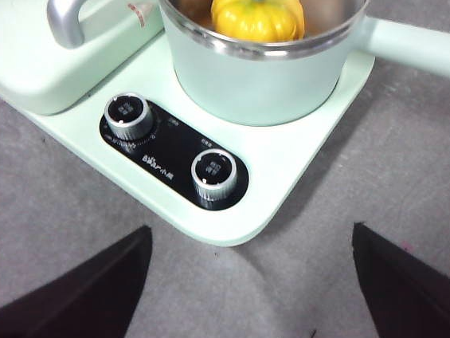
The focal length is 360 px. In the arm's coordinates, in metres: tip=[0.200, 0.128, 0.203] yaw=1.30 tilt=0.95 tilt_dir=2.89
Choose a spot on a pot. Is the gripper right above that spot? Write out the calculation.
Pot: pixel (258, 84)
Going straight down, the gripper lands at: (254, 320)
Offset right in the image ≈ 0.002 m
Offset up in the image ≈ 0.135 m
Image right, in the arm's axes = (cos(yaw), sin(yaw)) = (cos(1.30), sin(1.30)) = (0.267, 0.964)
Image up, in the arm's axes = (-sin(yaw), cos(yaw)) = (-0.964, 0.267)
Move = offset right · image right + offset up · image up = 0.002 · (0.267, 0.964) + 0.135 · (-0.964, 0.267) = (-0.130, 0.038) m
New position = tip + move = (0.200, 0.128) + (-0.130, 0.038) = (0.070, 0.166) m
Distance to move = √((-0.130)² + 0.038²) = 0.135 m
Lined up (within 0.02 m)? 0.135 ≥ 0.02, so no
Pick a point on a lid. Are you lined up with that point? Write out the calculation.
Lid: pixel (42, 76)
Going straight down, the gripper lands at: (254, 320)
Offset right in the image ≈ -0.162 m
Offset up in the image ≈ 0.153 m
Image right, in the arm's axes = (cos(yaw), sin(yaw)) = (cos(1.30), sin(1.30)) = (0.267, 0.964)
Image up, in the arm's axes = (-sin(yaw), cos(yaw)) = (-0.964, 0.267)
Move = offset right · image right + offset up · image up = -0.162 · (0.267, 0.964) + 0.153 · (-0.964, 0.267) = (-0.191, -0.115) m
New position = tip + move = (0.200, 0.128) + (-0.191, -0.115) = (0.009, 0.013) m
Distance to move = √((-0.191)² + (-0.115)²) = 0.223 m
Lined up (within 0.02 m)? 0.223 ≥ 0.02, so no
